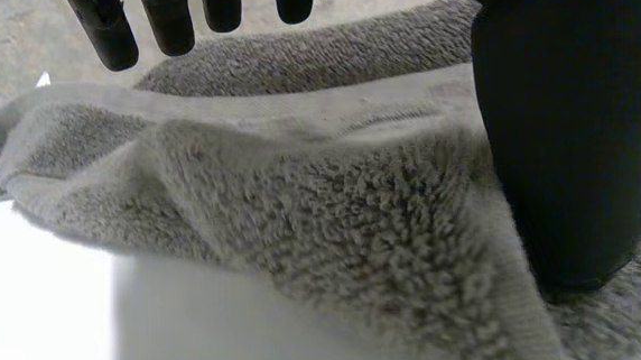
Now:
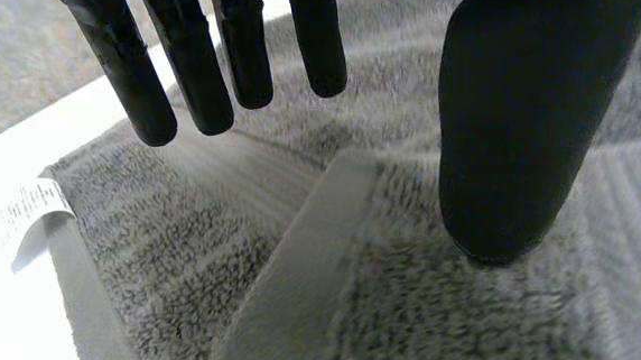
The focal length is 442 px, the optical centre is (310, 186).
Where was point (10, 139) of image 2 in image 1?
out of view
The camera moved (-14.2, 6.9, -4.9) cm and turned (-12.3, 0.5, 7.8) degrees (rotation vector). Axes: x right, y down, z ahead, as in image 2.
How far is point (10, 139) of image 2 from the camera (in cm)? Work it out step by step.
Match in image 1: out of view, so can't triangulate
Depth by eye ≈ 48.1 cm
